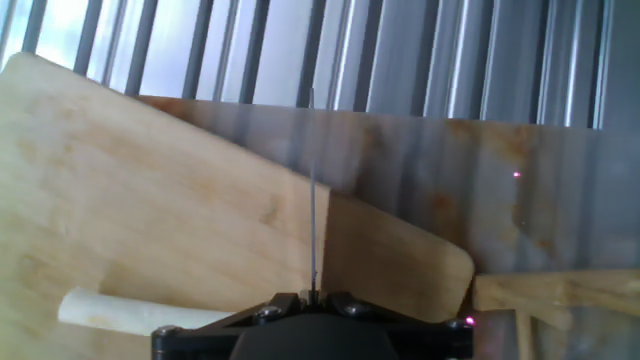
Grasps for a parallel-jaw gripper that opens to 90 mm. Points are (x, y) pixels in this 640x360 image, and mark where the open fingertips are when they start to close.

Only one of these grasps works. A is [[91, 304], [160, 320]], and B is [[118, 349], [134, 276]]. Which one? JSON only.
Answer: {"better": "B", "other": "too_narrow"}

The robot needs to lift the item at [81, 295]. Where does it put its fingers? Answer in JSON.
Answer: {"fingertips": [[134, 348], [145, 282]]}

